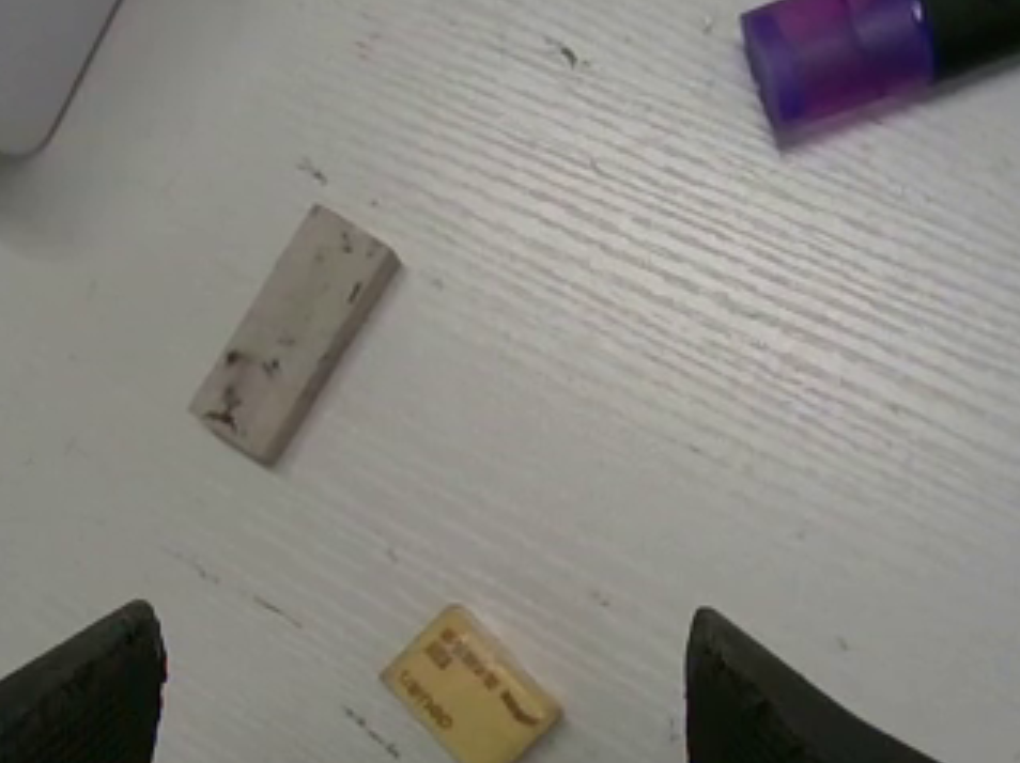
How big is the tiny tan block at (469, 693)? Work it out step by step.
Real size ≈ 3.2 cm
Endpoints: (418, 640), (525, 751)
Size in pixels = √((525 - 418)² + (751 - 640)²) = 154 px
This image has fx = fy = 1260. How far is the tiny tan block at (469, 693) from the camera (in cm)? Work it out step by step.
Depth = focal length × real size / size in pixels = 1260 × 3.2 / 154 = 26.2 cm
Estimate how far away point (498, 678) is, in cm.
26.0
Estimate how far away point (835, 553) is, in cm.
25.9
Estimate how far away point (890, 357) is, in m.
0.258
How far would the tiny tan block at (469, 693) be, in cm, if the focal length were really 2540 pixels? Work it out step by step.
Depth = focal length × real size / size in pixels = 2540 × 3.2 / 154 = 52.8 cm
